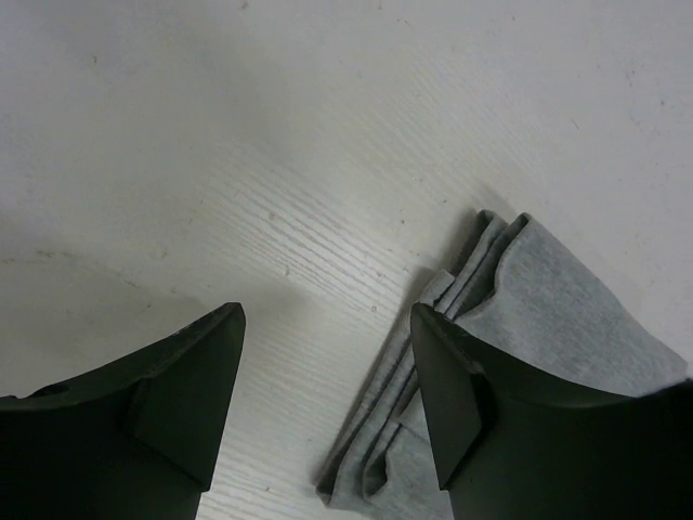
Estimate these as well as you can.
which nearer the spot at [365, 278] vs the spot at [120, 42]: the spot at [120, 42]
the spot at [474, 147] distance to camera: 228 mm
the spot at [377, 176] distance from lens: 203 mm
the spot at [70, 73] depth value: 148 mm
